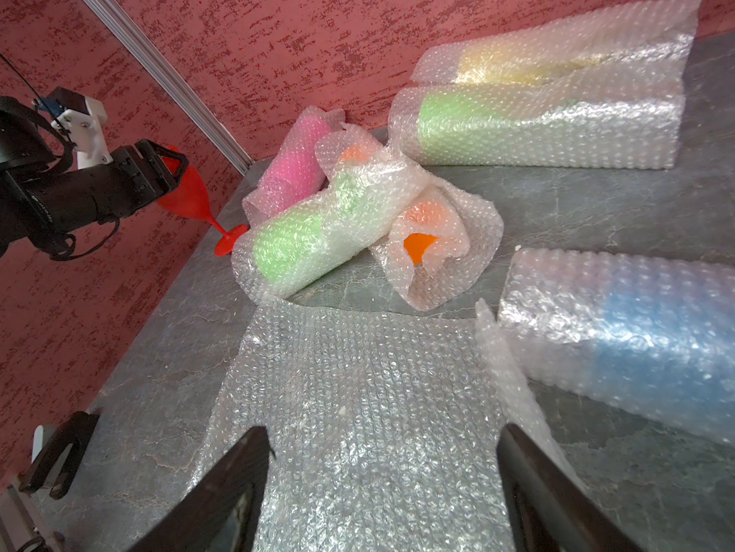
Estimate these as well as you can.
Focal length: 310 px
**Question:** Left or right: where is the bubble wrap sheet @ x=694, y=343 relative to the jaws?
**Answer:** right

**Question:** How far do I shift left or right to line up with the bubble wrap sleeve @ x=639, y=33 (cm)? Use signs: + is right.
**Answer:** +24.9

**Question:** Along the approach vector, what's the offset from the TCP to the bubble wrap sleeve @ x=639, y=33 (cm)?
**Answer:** 30.0

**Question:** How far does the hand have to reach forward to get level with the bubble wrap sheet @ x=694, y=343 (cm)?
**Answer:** 6.4

